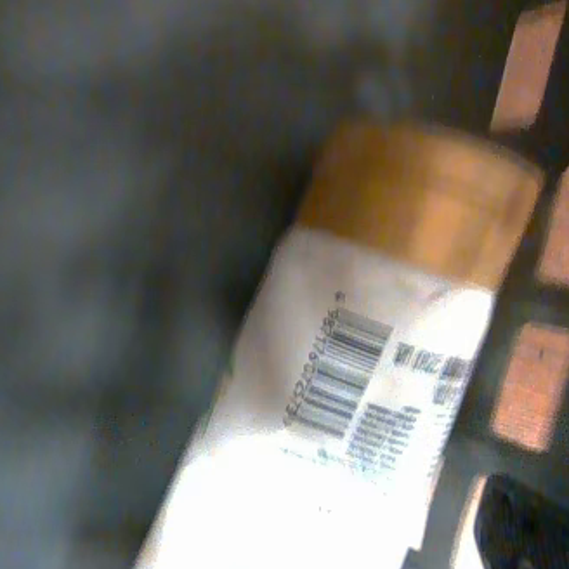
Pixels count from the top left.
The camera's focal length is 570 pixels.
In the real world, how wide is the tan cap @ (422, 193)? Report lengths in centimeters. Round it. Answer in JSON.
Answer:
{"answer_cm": 3}
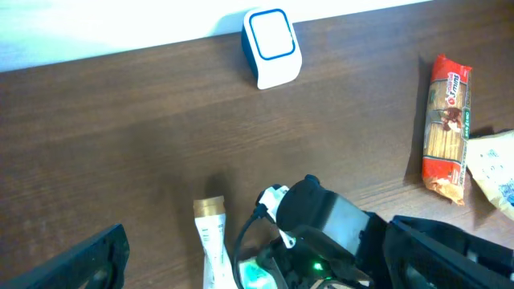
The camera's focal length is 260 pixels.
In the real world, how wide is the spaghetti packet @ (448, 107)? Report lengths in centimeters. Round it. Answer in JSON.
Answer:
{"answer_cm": 8}
